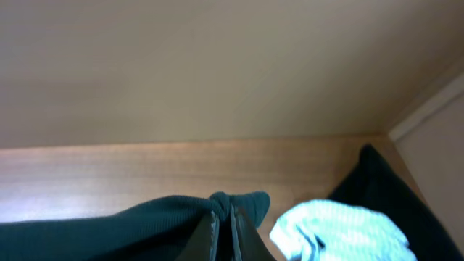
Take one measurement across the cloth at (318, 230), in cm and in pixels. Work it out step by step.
Real size ~ 23.1 cm
Edges: (272, 230), (399, 230)
Apparent size = 399 - 272 = 127 px
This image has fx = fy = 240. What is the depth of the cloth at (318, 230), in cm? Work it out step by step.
Depth = focal length * real size / apparent size = 240 * 23.1 / 127 = 43.7 cm
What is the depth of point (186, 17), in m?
0.345
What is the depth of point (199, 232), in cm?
6.8
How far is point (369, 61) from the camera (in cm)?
43.9
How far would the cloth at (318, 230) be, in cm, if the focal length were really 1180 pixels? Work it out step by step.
Depth = focal length * real size / apparent size = 1180 * 23.1 / 127 = 214.6 cm
